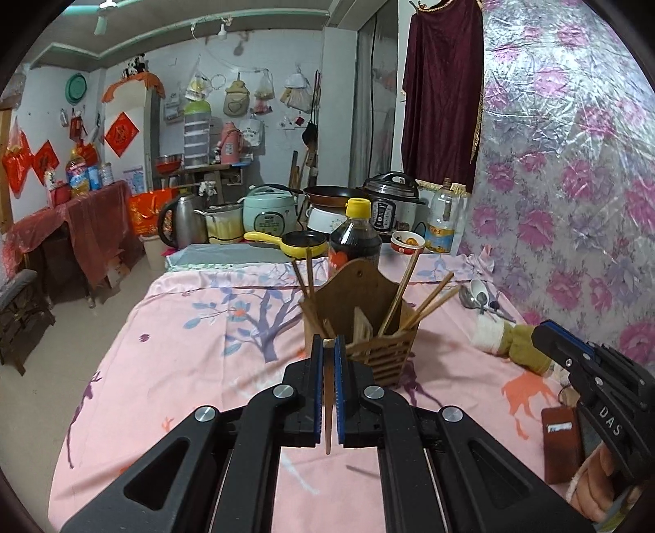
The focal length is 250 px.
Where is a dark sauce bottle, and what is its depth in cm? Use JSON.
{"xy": [355, 239], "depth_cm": 33.7}
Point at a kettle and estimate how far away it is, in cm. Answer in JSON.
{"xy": [187, 226], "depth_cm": 88.0}
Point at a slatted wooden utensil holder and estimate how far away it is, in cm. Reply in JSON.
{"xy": [360, 285], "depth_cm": 34.0}
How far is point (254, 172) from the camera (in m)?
2.253
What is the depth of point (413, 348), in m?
0.451
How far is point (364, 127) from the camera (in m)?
2.050
